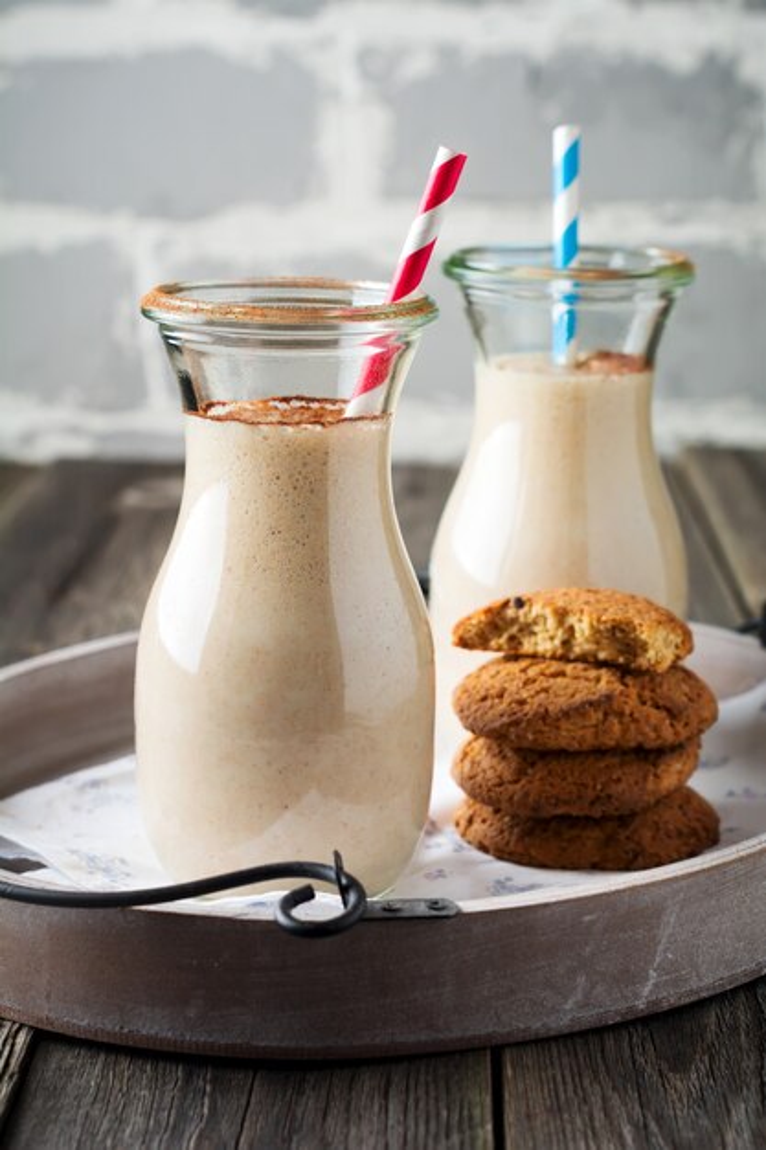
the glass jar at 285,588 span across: 61 millimeters.
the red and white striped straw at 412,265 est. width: 6 millimeters.
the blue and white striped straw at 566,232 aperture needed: 6 millimeters.
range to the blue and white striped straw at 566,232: 665 millimeters.
